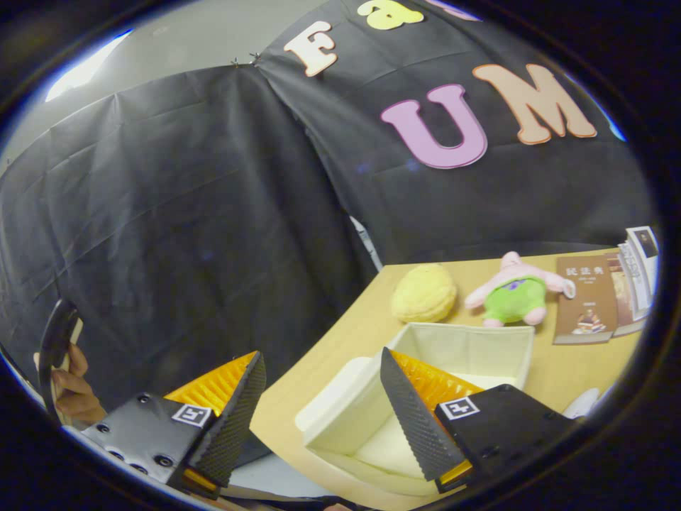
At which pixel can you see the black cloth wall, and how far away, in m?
[183,234], 0.584 m

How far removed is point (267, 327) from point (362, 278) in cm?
47.7

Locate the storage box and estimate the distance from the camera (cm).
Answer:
(474, 348), 28.1 cm

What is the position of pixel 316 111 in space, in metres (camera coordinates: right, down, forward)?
(-0.091, -0.716, 0.822)

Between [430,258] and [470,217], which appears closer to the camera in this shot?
[470,217]

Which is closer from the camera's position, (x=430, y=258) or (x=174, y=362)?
(x=174, y=362)

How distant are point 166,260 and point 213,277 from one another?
0.537ft

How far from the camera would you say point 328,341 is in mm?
630

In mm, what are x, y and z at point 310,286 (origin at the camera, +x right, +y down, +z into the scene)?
(-108, 128, 830)

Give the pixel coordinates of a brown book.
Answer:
[587,301]

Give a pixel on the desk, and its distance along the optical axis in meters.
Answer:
(360,333), 0.613 meters

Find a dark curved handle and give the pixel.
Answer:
[55,341]

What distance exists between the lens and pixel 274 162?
0.814 meters

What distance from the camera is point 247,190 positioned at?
73.4cm

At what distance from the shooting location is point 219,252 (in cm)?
65.0

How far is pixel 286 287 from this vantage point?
2.535 feet

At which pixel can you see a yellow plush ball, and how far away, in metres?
(424,292), 0.518 metres

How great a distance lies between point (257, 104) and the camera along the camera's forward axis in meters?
0.786

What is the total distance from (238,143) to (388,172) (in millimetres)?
581

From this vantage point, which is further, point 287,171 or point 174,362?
point 287,171

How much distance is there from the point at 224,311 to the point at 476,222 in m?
0.886

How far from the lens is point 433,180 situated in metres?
0.723

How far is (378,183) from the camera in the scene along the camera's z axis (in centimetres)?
86.0
